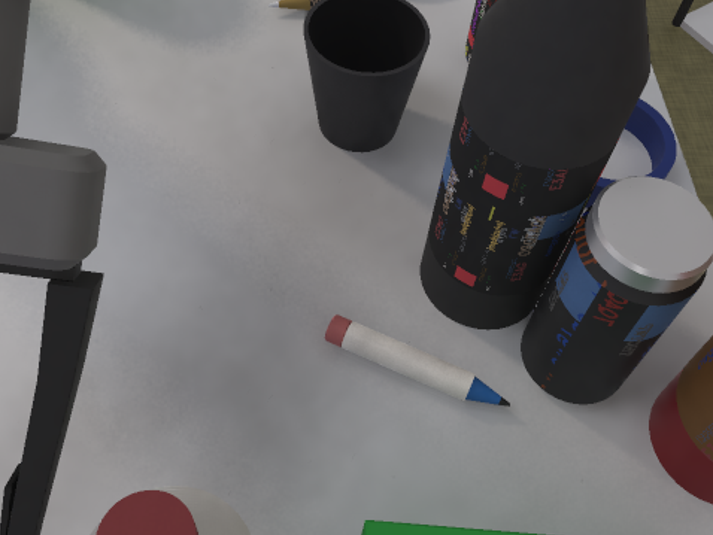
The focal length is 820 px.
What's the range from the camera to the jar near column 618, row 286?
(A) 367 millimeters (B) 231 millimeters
A

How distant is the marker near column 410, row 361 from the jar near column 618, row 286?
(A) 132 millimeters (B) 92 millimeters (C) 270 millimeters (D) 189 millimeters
A

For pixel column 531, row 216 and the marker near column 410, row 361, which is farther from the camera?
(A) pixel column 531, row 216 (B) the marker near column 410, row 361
B

